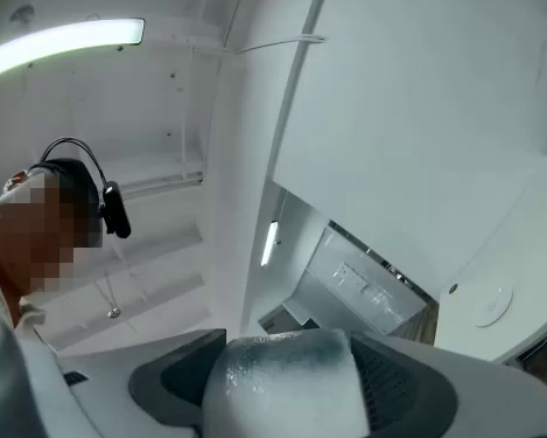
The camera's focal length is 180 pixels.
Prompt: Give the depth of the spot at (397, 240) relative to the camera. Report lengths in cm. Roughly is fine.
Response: 88cm.

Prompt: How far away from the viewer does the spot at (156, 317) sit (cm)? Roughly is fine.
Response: 335cm.

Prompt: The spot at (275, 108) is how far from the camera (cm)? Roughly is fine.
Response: 126cm.

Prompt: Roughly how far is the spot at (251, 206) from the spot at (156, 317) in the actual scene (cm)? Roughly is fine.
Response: 381cm.

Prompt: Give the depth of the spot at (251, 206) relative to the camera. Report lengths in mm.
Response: 1781mm.

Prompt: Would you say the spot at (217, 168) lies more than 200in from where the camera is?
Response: No.

